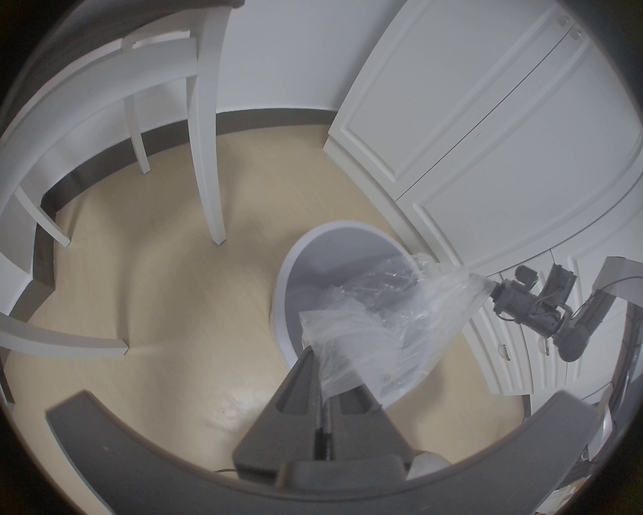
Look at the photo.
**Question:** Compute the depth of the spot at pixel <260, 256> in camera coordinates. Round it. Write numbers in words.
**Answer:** sixteen inches

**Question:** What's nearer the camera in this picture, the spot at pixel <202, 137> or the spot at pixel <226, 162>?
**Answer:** the spot at pixel <202, 137>

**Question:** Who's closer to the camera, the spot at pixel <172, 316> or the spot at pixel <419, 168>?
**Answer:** the spot at pixel <172, 316>

